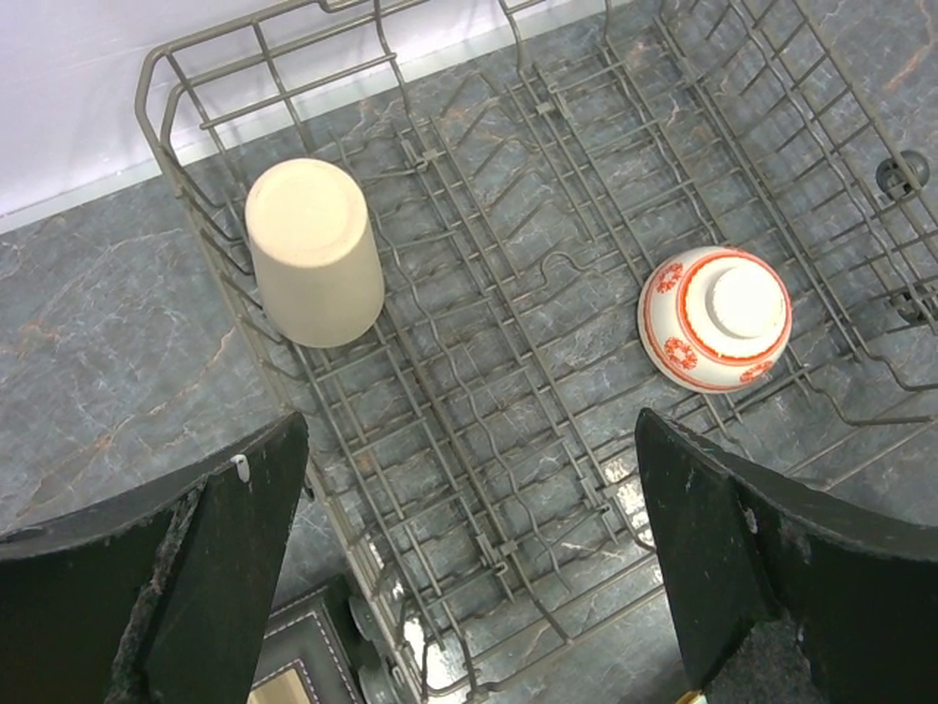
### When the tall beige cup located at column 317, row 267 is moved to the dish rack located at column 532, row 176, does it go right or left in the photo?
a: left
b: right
b: right

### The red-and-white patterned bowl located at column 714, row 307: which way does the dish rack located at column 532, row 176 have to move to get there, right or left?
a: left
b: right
b: right

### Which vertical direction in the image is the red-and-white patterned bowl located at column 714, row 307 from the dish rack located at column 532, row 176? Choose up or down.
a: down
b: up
a: down

